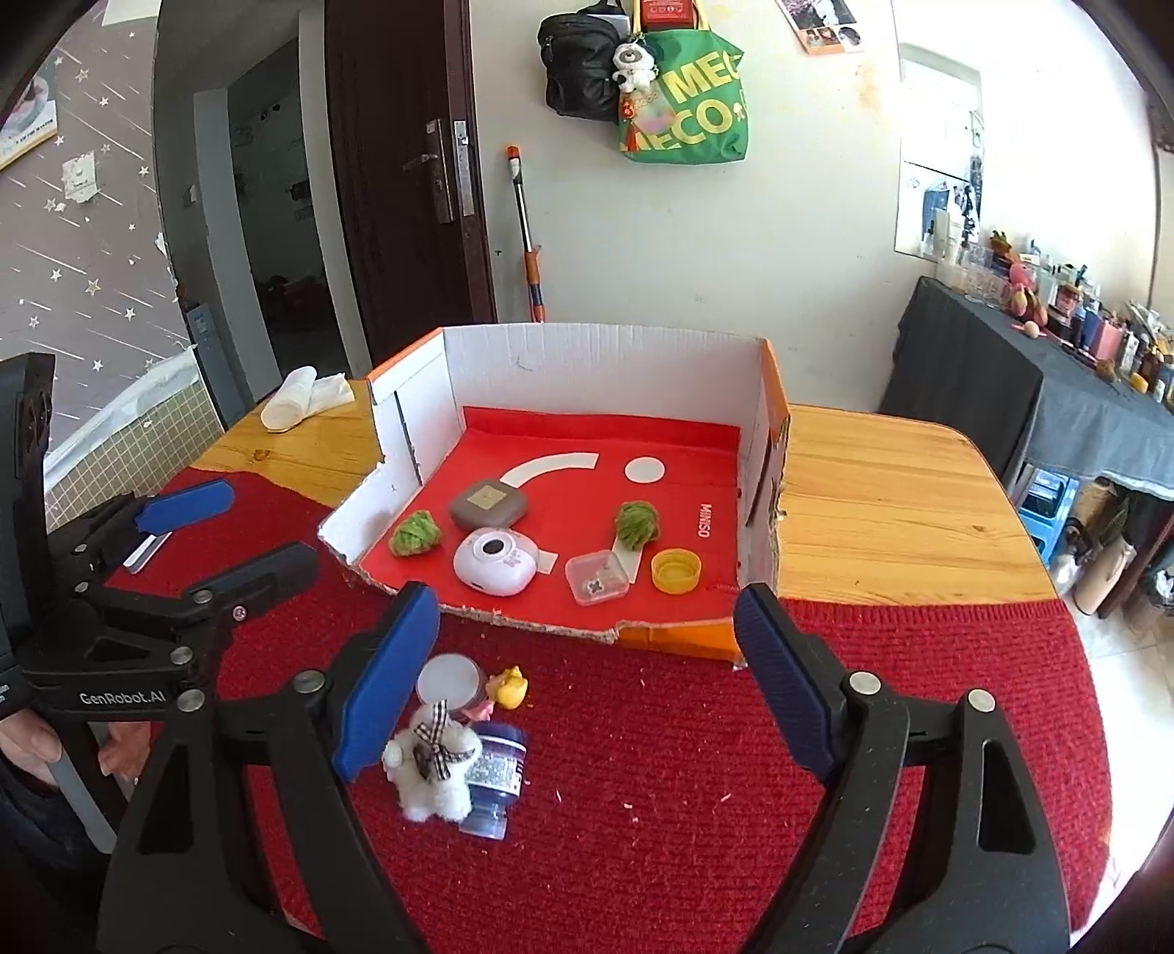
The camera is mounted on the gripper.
**Making a collage where they overlap and the real depth order is kept, which of the yellow cap @ 674,568 or the plush toy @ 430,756 goes behind?**
The yellow cap

**If this photo were mirrored left-to-right, would the plush toy then appear to the right of the yellow cap @ 674,568?**
Yes

**In which direction, leftward or rightward from the camera, would a sideways sweep of the plush toy bring it into contact with the yellow cap @ 674,568?**
Rightward

**Would it be a mistake to say the yellow cap @ 674,568 is farther from the camera than the plush toy?**
No

